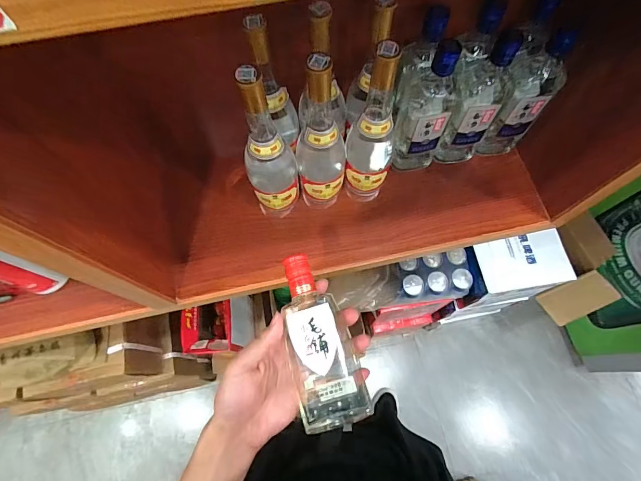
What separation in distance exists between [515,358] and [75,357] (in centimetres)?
152.0

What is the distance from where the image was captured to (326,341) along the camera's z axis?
0.336 m

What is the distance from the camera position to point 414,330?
1529 millimetres

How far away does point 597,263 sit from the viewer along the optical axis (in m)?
1.218

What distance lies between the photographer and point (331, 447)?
44.1cm

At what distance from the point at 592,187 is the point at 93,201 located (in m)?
0.640

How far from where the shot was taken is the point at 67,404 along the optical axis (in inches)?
43.59

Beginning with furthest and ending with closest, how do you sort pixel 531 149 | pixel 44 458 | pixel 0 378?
pixel 44 458, pixel 0 378, pixel 531 149

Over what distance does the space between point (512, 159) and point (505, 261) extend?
0.419 metres

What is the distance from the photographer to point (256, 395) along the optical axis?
34.3cm

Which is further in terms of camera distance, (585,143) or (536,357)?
(536,357)

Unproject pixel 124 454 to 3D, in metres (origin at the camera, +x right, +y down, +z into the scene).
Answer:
(-0.766, 0.835, 1.441)

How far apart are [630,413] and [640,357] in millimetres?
425

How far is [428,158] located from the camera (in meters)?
0.629

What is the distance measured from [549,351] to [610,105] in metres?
1.340

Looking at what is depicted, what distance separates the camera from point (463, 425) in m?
1.438

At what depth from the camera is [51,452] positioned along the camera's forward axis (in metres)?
1.439

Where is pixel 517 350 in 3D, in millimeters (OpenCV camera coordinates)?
(817, 456, 1502)

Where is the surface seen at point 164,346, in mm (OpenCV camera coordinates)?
(-461, 315, 1090)

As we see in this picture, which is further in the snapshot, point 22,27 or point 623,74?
point 623,74

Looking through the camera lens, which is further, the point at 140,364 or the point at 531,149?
the point at 140,364

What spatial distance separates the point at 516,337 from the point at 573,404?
0.314 metres

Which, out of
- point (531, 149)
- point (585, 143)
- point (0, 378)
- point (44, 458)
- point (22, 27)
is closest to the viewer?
point (22, 27)
